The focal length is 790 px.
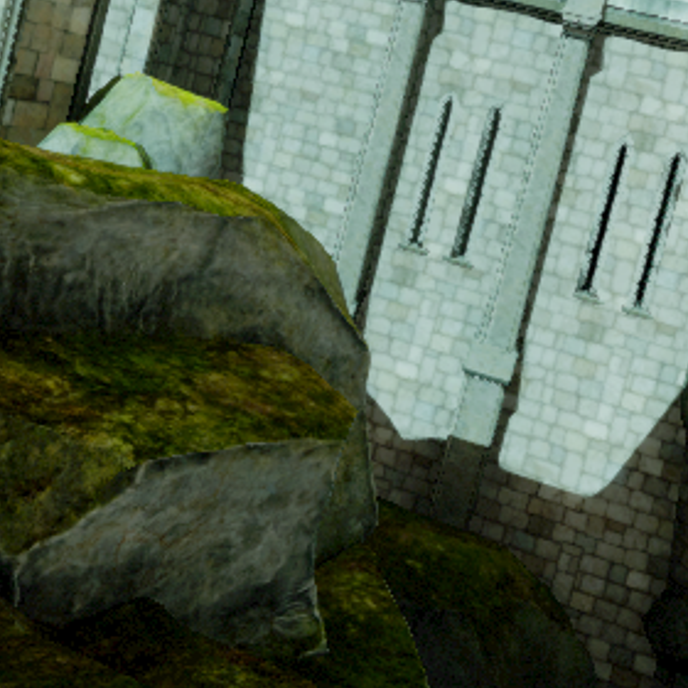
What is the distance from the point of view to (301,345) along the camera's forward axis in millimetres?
7933

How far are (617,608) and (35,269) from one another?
1235cm

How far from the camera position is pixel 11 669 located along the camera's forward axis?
3970mm

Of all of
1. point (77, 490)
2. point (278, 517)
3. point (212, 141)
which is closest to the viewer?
point (77, 490)

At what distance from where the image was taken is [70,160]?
7.86m

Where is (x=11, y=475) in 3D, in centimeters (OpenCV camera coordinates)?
(-188, 69, 518)

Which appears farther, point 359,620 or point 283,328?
point 283,328

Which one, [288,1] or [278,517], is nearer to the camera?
[278,517]

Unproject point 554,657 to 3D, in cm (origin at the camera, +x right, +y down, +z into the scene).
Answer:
(328, 462, 1290)

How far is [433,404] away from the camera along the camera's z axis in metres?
15.4

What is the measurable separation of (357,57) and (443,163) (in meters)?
3.20

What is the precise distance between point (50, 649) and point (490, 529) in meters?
12.0

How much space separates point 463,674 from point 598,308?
20.7 ft

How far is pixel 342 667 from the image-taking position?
6394 millimetres

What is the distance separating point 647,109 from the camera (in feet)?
43.3

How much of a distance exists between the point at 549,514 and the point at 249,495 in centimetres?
1034

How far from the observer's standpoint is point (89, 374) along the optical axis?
6.04 metres

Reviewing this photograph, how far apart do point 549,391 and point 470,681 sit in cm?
508

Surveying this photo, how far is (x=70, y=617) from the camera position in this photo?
5242mm

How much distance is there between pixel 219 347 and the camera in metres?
7.07

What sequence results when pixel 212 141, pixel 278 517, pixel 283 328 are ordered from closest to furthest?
pixel 278 517
pixel 283 328
pixel 212 141

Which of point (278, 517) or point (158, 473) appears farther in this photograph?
point (278, 517)

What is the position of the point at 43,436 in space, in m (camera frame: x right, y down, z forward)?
(-1.77, 0.49, 5.29)
